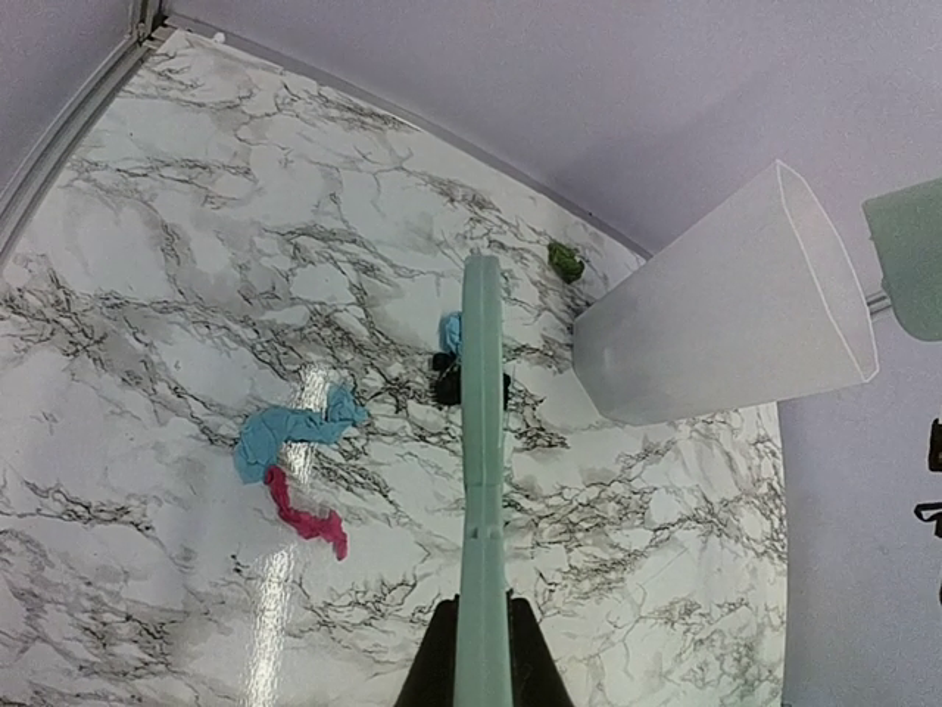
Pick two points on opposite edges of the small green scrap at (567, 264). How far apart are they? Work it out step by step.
True span ≈ 5.3 cm
Opposite edges: (552, 243), (578, 279)
Apparent span = √((578 - 552)² + (279 - 243)²) = 44 px
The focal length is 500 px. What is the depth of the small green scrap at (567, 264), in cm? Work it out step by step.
Distance from the camera = focal length × true span / apparent span = 500 × 5.3 / 44 = 60.2 cm
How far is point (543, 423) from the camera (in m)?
0.50
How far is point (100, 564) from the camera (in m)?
0.25
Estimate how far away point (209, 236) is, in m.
0.36
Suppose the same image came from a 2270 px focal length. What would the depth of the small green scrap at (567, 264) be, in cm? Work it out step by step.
Distance from the camera = focal length × true span / apparent span = 2270 × 5.3 / 44 = 273.4 cm
